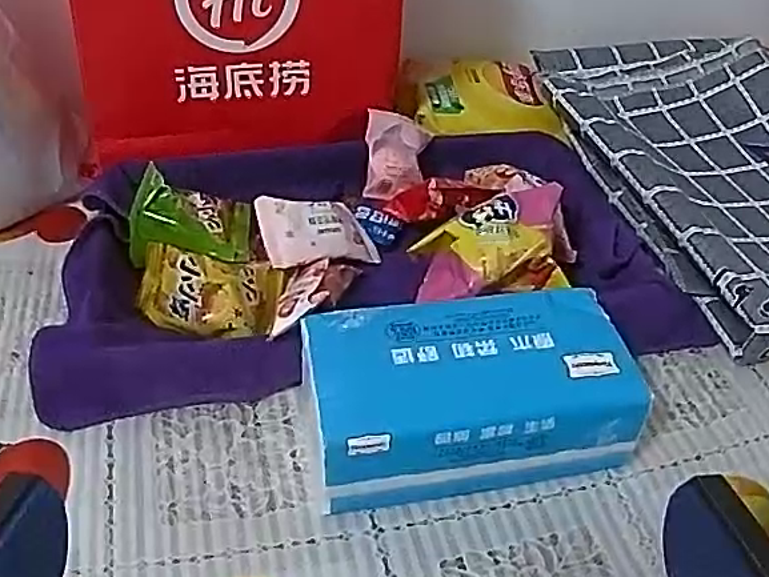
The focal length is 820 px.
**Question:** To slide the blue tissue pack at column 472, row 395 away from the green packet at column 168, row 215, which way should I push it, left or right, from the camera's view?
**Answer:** Right.

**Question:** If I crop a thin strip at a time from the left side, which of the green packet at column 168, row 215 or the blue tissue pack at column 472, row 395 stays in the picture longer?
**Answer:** The blue tissue pack.

